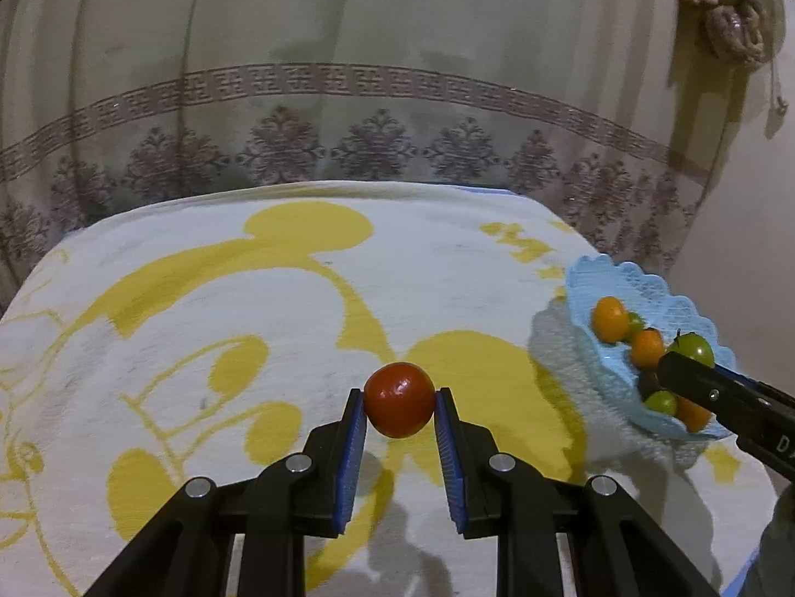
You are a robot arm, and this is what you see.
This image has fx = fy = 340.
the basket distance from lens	28.8 centimetres
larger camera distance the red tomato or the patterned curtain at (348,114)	The patterned curtain
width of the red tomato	2.5 centimetres
